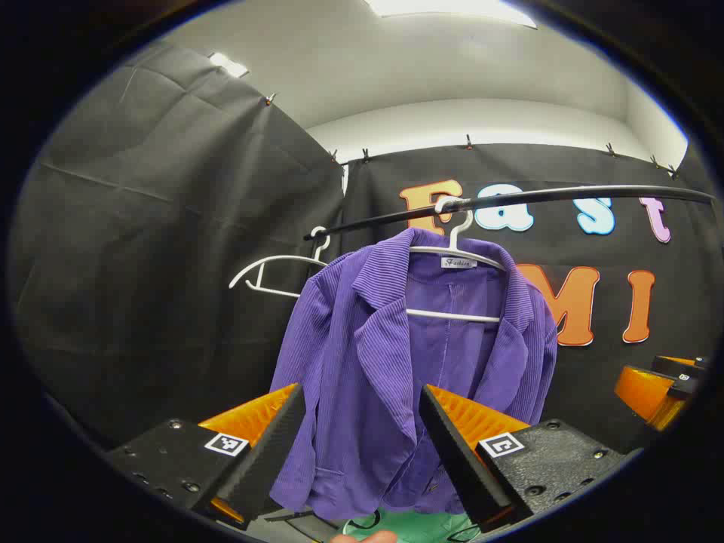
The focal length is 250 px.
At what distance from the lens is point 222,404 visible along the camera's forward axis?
20.01 inches

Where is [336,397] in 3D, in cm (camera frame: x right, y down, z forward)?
(-3.3, 18.3, 27.1)

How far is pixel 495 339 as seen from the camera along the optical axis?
0.26m

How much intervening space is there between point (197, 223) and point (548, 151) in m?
1.27

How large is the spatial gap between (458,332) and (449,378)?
74mm

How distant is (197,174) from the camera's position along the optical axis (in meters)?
0.47

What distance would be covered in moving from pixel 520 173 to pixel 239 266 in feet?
3.44

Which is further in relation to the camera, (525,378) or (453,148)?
(453,148)

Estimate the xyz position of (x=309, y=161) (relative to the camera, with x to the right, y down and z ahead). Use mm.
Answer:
(-225, -539, 919)

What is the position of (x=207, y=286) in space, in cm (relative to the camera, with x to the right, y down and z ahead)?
(-39.9, 4.4, 53.1)

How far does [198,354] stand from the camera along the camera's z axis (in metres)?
0.48

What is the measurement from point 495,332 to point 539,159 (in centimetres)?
90.1

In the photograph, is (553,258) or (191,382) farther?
(553,258)

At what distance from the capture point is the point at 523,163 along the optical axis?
2.313ft

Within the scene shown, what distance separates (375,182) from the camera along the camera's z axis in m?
1.07

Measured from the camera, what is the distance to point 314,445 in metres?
0.25

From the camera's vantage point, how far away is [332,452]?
0.821 ft

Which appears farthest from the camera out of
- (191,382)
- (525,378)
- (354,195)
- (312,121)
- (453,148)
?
(312,121)

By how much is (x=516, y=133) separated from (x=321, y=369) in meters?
1.81

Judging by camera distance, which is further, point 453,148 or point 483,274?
point 453,148

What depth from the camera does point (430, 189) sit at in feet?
2.95

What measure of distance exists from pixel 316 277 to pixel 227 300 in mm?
430

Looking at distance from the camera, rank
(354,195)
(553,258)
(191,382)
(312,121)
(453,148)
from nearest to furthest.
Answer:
(191,382) < (553,258) < (453,148) < (354,195) < (312,121)
